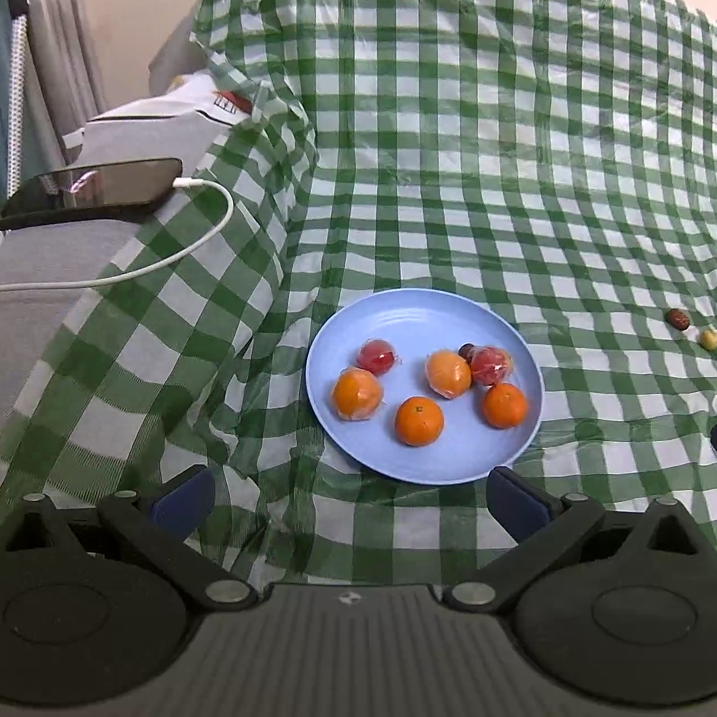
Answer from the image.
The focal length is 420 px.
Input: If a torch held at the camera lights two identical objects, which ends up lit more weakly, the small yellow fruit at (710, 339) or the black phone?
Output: the small yellow fruit
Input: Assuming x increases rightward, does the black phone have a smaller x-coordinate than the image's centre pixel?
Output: yes
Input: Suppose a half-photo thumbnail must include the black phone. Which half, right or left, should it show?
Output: left
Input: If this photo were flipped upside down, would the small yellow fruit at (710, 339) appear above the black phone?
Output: yes
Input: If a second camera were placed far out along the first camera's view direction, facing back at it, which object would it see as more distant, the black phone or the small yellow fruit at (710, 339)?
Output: the black phone
